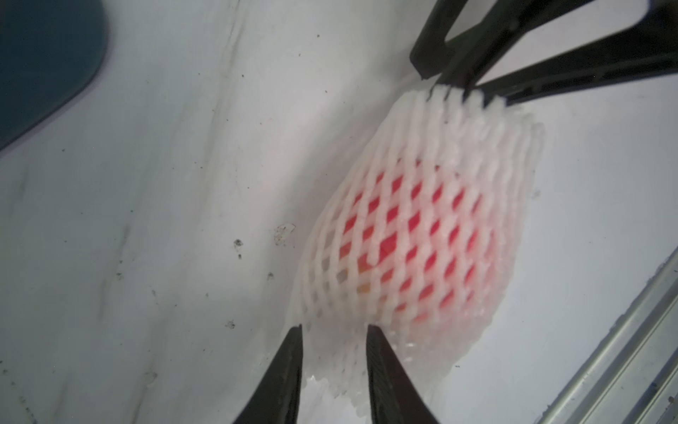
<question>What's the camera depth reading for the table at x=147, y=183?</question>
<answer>About 0.120 meters</answer>
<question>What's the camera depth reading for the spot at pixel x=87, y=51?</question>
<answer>About 0.109 meters</answer>
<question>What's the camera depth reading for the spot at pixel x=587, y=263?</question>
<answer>About 0.147 meters</answer>
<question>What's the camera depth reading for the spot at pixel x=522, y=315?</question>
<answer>About 0.142 meters</answer>
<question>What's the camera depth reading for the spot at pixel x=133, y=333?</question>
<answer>About 0.118 meters</answer>
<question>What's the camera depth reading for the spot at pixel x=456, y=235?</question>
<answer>About 0.083 meters</answer>
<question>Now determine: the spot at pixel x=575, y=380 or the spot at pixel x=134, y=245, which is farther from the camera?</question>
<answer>The spot at pixel x=575, y=380</answer>
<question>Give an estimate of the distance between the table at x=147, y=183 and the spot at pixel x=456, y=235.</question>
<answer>About 0.144 meters</answer>
